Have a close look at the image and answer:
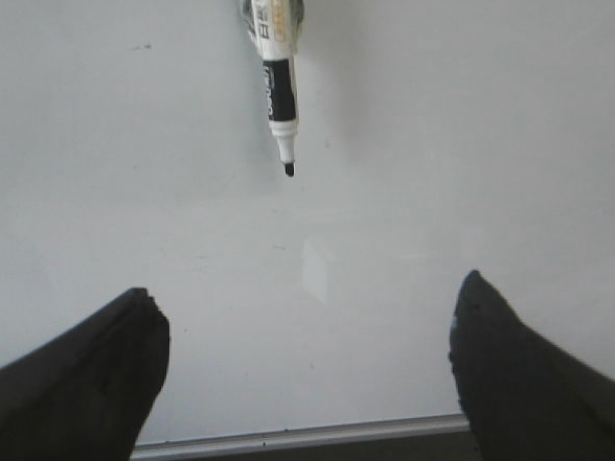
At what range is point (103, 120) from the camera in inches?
10.43

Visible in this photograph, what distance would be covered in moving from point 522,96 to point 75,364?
27.0 cm

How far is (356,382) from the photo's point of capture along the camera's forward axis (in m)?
0.375

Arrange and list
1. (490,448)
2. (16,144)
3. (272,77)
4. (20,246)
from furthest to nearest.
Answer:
(20,246) → (16,144) → (272,77) → (490,448)

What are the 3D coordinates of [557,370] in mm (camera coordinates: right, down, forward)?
(38, 21, 79)

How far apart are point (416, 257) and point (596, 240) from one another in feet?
0.389

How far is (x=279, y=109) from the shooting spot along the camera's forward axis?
241 millimetres

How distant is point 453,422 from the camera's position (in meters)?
0.400

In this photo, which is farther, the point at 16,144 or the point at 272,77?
the point at 16,144

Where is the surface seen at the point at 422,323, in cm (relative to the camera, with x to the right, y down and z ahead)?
(7.8, 6.3, 35.4)

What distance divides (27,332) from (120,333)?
274mm

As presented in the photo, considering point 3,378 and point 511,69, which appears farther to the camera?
point 511,69

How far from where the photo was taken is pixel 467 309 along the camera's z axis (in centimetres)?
10.5

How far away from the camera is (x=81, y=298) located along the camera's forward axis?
31.6 centimetres

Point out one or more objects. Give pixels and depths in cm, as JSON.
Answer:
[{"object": "black-and-white marker", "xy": [276, 75], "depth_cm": 23.4}, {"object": "rail", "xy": [298, 438], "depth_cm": 39.3}, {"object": "whiteboard", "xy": [497, 139], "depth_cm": 29.3}]

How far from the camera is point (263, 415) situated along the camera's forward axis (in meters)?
0.381

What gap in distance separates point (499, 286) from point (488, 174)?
0.085 meters

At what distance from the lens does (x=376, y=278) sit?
0.331 meters
